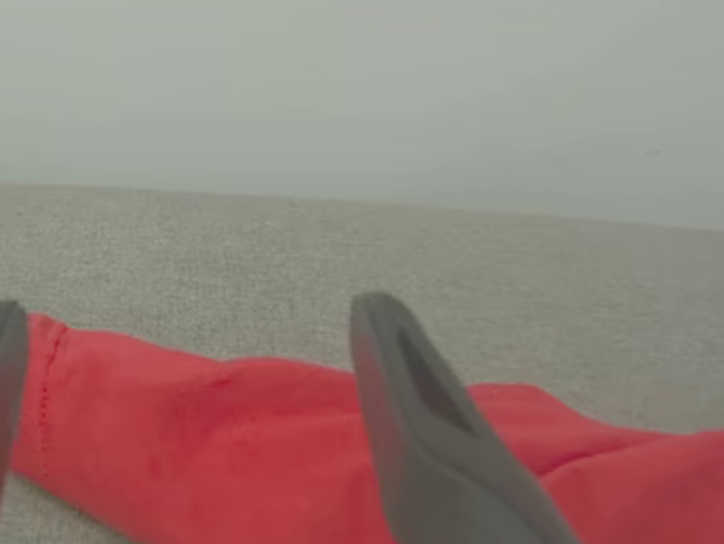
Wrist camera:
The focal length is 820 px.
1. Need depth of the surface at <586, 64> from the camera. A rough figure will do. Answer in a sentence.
The surface at <586, 64> lies at roughly 63cm from the camera.
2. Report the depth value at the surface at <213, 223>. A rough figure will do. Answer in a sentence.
From the viewpoint of this photo, the surface at <213, 223> is 41cm away.
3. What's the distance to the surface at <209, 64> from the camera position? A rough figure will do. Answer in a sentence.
The camera is separated from the surface at <209, 64> by 57cm.
